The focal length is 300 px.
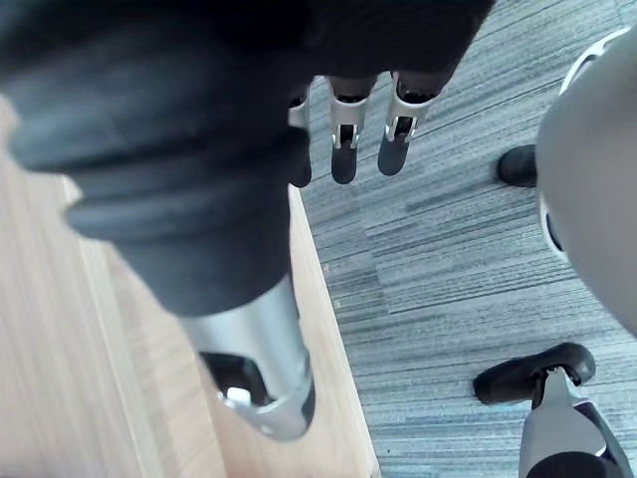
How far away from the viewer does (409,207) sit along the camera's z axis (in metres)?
0.579

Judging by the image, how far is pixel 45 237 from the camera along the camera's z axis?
0.856 feet

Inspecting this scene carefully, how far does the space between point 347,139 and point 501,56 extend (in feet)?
1.676

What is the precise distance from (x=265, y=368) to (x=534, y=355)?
0.627m

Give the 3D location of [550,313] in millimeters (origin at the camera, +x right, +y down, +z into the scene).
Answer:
(405, 107, 504)

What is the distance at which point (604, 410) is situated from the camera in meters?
0.484

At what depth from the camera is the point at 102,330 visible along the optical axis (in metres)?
0.245

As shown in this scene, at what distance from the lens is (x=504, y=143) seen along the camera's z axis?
51.0 cm

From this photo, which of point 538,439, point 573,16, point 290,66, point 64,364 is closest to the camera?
point 290,66

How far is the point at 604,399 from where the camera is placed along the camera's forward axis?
483mm

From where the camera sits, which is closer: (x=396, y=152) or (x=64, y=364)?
(x=396, y=152)

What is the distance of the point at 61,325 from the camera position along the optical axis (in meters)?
0.262

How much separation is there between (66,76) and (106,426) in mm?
312

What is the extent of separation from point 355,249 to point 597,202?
485mm

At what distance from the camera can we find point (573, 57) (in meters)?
0.463

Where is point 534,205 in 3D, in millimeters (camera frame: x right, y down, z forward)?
(374, -73, 501)

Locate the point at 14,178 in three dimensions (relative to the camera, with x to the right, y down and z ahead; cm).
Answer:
(-26.6, -6.4, 27.0)

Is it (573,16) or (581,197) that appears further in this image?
(573,16)

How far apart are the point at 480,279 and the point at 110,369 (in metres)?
0.556

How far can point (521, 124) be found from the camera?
49.8 cm

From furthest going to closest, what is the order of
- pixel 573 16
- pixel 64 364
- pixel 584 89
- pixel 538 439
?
1. pixel 573 16
2. pixel 538 439
3. pixel 64 364
4. pixel 584 89

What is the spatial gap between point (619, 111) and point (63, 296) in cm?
38.4
